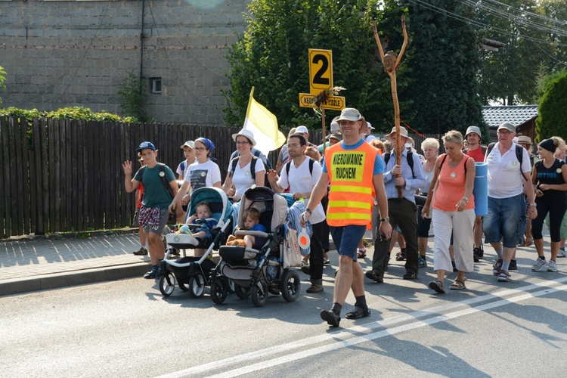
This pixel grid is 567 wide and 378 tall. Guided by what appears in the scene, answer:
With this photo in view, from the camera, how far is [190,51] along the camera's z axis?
85.4 ft

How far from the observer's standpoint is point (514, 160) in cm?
1016

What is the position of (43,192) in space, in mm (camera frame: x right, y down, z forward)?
(-4071, 58, 13039)

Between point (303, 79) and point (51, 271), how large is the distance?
1290 centimetres

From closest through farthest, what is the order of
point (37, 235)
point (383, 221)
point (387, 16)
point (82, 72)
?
point (383, 221) → point (37, 235) → point (387, 16) → point (82, 72)

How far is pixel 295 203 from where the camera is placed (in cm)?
889

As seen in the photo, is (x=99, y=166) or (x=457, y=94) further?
(x=457, y=94)

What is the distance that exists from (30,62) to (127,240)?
16.4 metres

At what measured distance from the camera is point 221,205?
364 inches

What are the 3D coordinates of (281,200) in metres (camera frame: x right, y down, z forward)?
(-0.02, 0.13, 8.50)

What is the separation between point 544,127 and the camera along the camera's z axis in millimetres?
32156

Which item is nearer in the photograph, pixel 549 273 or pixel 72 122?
pixel 549 273

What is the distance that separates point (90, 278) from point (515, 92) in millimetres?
52050

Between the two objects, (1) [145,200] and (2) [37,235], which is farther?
(2) [37,235]

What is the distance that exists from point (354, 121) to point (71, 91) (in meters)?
21.5

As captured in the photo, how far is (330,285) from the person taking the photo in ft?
31.8

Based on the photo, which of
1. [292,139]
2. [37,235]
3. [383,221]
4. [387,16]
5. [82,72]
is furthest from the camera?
[82,72]

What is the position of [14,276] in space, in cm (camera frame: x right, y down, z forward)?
(-334, 109, 955)

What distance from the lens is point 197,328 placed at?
7195 millimetres

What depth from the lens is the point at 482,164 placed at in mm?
9398

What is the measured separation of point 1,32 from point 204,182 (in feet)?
67.0

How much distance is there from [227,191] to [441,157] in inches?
108

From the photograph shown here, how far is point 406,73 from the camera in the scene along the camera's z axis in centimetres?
2369
